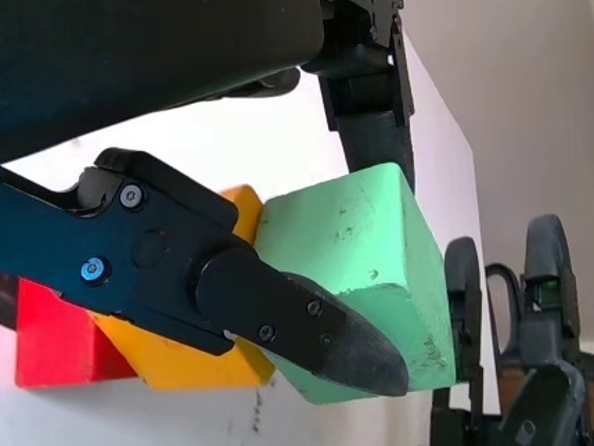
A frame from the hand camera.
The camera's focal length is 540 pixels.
Operator: I want to know how far pixel [79, 162] is from the camera. (in centimetres)
Robot: Roughly 22.2 cm from the viewpoint.
Operator: I want to know how far the yellow block at [179, 366] is from the camera. (in centimetres)
Robot: Roughly 16.3 cm from the viewpoint.
Operator: I want to know how far pixel [159, 345] is from the camera. (in centimetres)
Robot: Roughly 15.9 cm from the viewpoint.
Operator: I want to know how far pixel [164, 362] is from the camera. (in centimetres)
Robot: Roughly 16.4 cm from the viewpoint.
